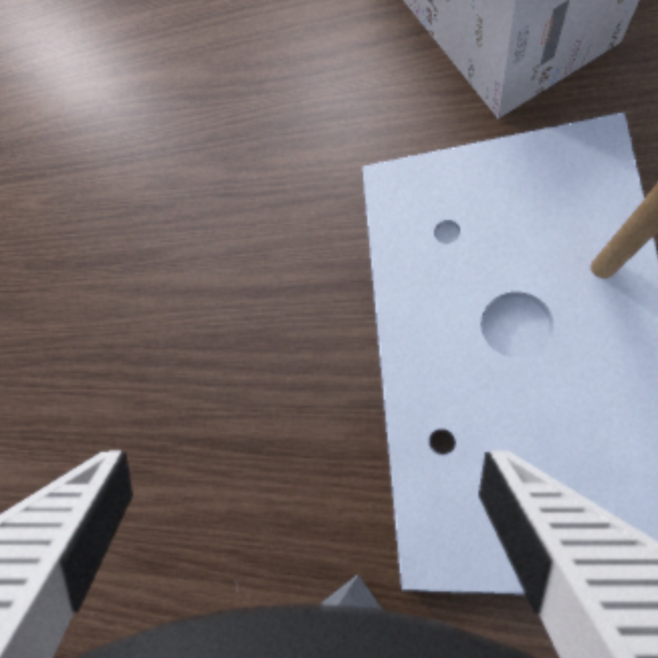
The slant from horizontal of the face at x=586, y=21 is 90°.
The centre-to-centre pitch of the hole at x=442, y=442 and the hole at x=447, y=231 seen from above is 6.8 centimeters.
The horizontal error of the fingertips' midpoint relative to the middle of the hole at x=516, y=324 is 6.6 centimeters.
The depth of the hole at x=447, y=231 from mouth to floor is 0.4 centimeters.
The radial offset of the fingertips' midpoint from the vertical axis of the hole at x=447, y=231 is 8.0 centimeters.
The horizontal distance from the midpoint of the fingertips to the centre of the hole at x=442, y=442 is 2.8 centimeters.
